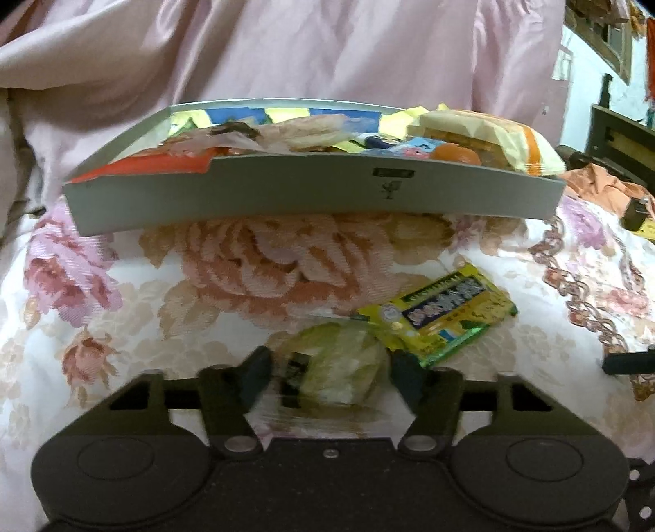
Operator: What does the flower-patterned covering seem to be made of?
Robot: It seems to be made of fabric.
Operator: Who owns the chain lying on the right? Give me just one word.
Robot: Unknown
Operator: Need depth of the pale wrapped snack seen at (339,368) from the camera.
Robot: 135 mm
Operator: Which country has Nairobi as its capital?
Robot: Kenya
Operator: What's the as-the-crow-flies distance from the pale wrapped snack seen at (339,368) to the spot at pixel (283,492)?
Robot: 89 mm
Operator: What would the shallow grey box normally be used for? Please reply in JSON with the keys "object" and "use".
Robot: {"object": "shallow grey box", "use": "holding and storing small items"}
